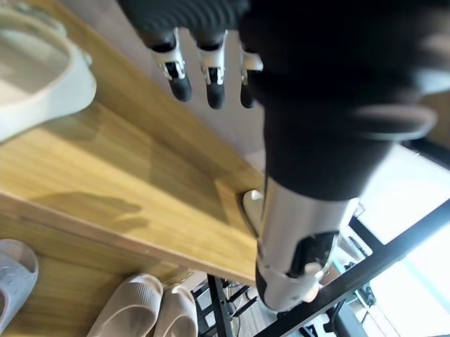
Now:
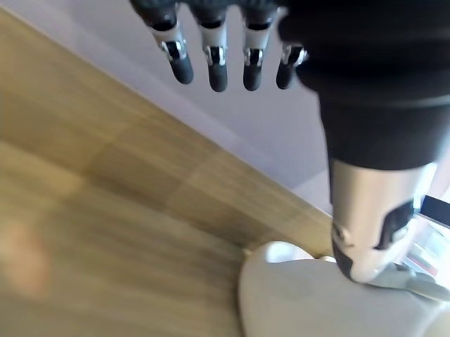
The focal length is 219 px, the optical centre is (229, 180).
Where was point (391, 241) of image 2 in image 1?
on the gripper
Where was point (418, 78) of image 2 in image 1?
on the gripper
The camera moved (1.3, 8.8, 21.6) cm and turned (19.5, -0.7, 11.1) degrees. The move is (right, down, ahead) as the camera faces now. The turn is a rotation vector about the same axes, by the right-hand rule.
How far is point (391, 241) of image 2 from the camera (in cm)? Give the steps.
Match in image 1: it moves with the camera, so can't triangulate
Estimated depth ≈ 9.1 cm
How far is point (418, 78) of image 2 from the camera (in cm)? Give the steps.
Match in image 1: it moves with the camera, so can't triangulate
Estimated depth ≈ 4.9 cm
